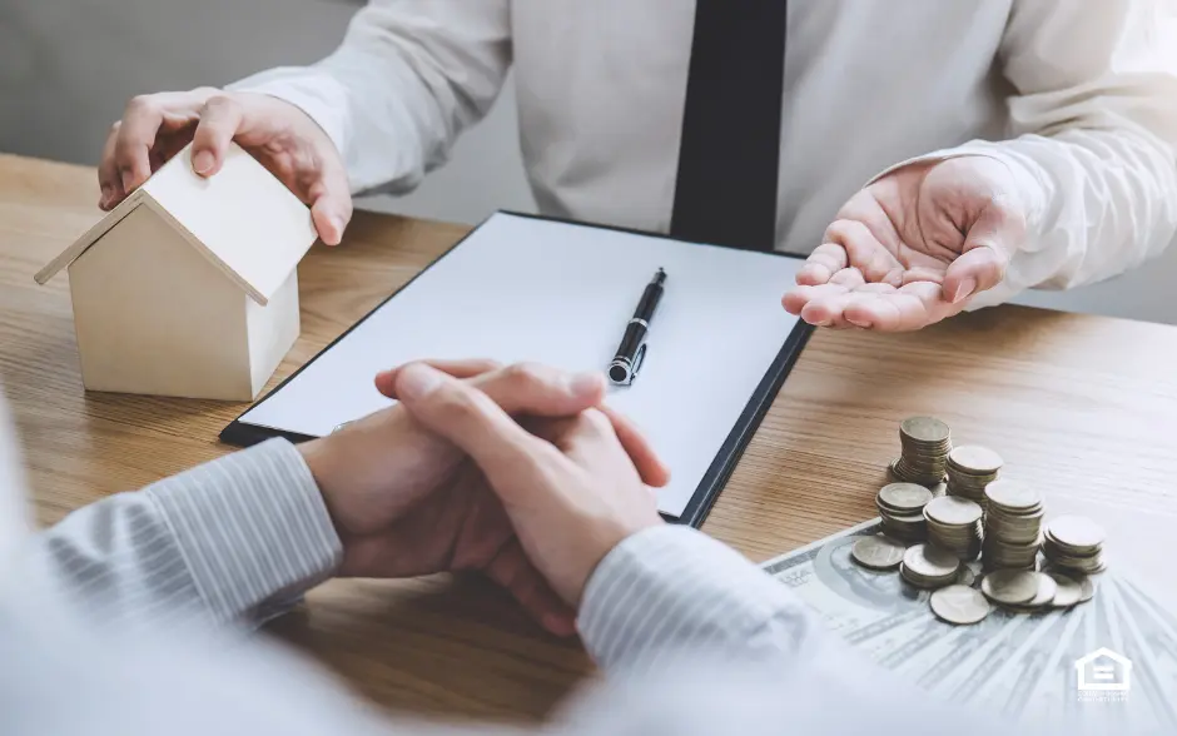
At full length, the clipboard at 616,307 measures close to 35.0 cm.
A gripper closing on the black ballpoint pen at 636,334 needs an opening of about 1.2 cm.
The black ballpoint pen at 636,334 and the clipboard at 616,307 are 5.7 cm apart.
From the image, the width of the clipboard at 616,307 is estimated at 18.6 cm.
